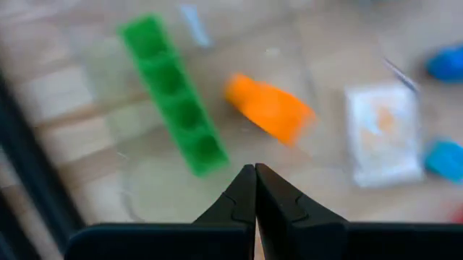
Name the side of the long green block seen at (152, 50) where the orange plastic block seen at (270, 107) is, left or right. Right.
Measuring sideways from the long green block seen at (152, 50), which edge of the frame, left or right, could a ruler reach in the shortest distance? Left.
